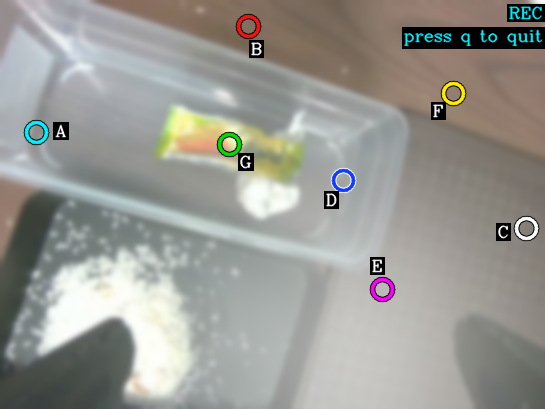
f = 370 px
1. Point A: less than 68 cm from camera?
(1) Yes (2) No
(1)
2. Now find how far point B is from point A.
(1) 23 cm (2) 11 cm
(1)
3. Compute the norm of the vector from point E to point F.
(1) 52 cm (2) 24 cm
(2)
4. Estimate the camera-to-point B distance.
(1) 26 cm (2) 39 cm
(2)
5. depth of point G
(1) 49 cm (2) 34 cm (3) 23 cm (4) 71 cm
(2)
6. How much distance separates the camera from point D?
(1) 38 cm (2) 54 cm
(1)
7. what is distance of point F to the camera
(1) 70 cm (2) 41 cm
(2)
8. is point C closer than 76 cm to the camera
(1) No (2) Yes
(2)
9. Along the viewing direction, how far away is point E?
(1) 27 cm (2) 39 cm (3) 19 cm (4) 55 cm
(2)
